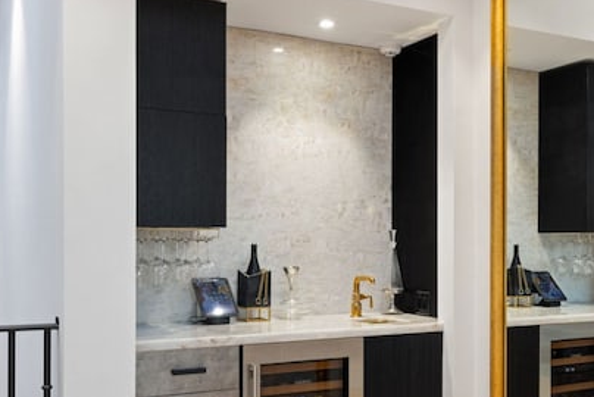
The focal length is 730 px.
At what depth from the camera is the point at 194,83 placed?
3.20m

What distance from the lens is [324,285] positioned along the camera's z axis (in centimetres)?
391

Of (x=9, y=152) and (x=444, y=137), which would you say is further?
(x=9, y=152)

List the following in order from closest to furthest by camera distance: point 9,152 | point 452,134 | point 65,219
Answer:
point 65,219
point 452,134
point 9,152

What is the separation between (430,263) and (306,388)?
3.04ft

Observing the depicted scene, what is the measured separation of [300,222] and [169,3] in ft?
4.27

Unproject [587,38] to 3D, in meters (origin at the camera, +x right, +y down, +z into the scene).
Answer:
(1.18, -0.65, 2.90)

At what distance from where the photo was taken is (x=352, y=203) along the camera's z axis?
3997mm

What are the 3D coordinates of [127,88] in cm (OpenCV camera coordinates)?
(-65, -42, 290)

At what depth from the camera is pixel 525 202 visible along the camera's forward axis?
3211mm

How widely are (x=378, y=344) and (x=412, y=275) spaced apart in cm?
61

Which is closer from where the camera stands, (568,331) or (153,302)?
(568,331)

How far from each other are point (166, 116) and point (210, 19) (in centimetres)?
49

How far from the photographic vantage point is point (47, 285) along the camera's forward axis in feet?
10.1

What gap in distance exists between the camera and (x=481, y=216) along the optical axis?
3455 mm

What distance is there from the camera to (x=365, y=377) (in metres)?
3.26

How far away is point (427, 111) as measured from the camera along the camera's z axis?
12.3 ft

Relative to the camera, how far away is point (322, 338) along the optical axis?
3.18 meters

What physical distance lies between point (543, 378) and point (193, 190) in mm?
1725

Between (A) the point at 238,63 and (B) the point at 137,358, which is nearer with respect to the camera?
(B) the point at 137,358

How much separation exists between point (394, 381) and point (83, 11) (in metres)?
2.04

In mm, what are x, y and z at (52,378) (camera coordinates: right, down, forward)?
(-1069, 792, 3268)

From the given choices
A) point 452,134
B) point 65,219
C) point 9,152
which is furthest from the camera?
point 9,152
